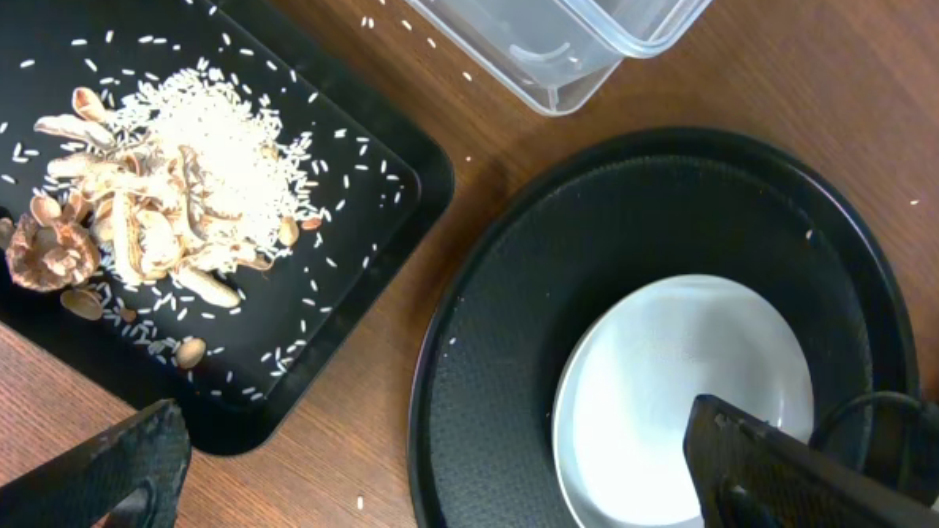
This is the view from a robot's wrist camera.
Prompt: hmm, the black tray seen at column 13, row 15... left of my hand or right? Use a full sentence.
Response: The side of the gripper that the black tray seen at column 13, row 15 is on is the left.

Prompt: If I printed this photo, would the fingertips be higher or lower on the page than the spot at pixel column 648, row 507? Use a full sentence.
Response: In the photo, the fingertips appear higher than the spot at pixel column 648, row 507.

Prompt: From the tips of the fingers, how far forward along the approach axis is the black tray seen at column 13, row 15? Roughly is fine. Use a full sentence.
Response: In the gripper's forward direction, the gap from the tips to the black tray seen at column 13, row 15 measures 21 cm.

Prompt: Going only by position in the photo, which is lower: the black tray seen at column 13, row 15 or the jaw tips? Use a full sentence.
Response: In the photo, the jaw tips appear lower than the black tray seen at column 13, row 15.

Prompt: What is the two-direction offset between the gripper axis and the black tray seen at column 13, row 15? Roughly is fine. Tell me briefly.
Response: Move 22 cm left and 6 cm up.

